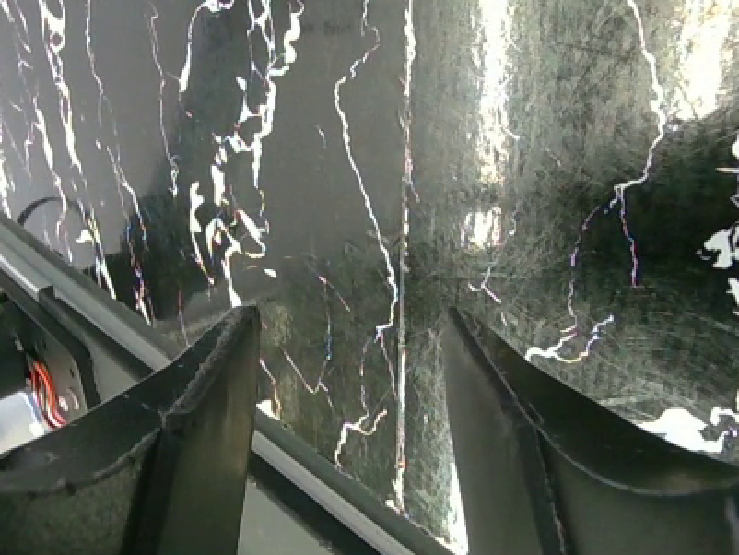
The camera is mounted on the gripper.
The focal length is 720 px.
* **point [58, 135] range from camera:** 13.2 in
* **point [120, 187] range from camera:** 11.9 in
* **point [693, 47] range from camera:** 4.6 in
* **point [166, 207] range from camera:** 10.9 in
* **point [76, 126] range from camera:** 12.4 in
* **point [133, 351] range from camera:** 14.2 in
